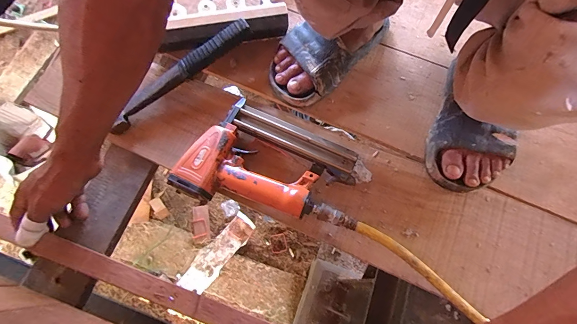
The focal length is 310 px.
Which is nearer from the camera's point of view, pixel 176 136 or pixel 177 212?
pixel 176 136

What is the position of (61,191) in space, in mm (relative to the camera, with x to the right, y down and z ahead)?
(-295, 38, 407)

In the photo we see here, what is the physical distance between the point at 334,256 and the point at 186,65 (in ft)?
3.406

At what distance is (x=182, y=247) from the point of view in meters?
1.298

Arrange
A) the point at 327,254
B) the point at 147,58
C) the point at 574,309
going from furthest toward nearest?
1. the point at 327,254
2. the point at 147,58
3. the point at 574,309

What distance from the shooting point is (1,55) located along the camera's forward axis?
1659mm

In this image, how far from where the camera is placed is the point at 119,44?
1.045 ft

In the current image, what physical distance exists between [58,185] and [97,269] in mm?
131

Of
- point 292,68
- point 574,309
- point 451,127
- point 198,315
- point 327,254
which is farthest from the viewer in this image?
point 327,254

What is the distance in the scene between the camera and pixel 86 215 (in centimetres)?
48.1

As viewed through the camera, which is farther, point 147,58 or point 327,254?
point 327,254

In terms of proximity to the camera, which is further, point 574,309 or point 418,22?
point 418,22

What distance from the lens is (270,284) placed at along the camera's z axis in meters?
1.263

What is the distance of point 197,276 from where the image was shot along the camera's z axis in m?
1.256

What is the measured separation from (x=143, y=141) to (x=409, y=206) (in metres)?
0.437

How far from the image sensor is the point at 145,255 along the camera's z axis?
124.5 centimetres

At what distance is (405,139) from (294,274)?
921 mm

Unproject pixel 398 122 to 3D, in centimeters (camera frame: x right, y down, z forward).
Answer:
(18.5, -6.7, 52.9)

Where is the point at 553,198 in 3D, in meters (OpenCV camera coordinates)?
(0.409, 0.056, 0.486)

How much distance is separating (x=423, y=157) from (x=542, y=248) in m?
0.214

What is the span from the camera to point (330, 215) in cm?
43.9

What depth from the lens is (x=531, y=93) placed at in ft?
0.880

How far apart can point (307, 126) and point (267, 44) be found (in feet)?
0.571
